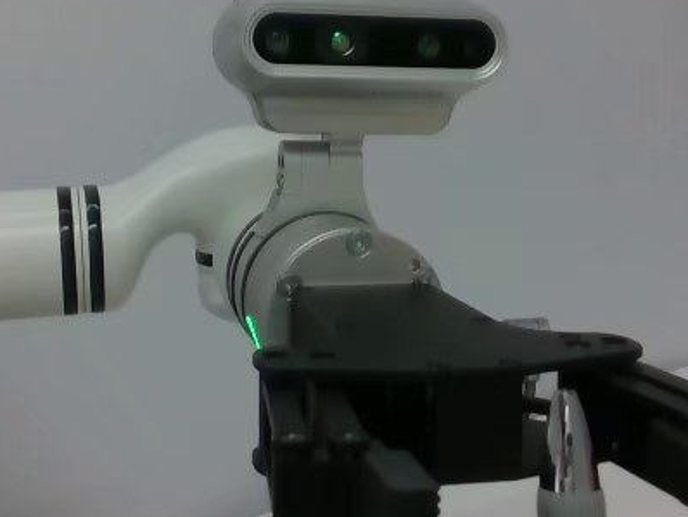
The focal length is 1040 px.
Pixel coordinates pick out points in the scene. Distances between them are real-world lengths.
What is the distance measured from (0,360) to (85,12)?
0.878ft

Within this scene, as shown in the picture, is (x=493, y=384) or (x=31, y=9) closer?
(x=493, y=384)

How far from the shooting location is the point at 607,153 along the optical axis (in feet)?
2.74

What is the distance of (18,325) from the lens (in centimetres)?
78.6

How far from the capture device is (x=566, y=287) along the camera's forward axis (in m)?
0.86

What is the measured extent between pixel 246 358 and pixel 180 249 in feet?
0.34

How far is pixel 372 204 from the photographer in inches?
32.38

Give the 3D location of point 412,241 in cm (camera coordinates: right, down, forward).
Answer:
(5.4, -1.4, 83.3)

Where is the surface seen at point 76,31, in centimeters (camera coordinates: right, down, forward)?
(-19.7, -16.7, 76.1)

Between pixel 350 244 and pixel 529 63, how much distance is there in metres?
0.52

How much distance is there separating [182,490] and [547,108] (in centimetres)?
41.6

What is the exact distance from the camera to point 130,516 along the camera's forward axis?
831 mm

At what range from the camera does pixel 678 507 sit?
667 mm

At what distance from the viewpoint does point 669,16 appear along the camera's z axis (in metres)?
0.82

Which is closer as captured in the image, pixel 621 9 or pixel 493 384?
pixel 493 384

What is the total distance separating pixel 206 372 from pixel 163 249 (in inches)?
4.11

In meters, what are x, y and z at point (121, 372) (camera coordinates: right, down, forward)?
(-0.172, 0.088, 0.811)

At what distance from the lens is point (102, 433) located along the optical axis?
816 mm

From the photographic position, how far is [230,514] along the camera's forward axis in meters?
0.85

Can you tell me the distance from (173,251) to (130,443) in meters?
0.15
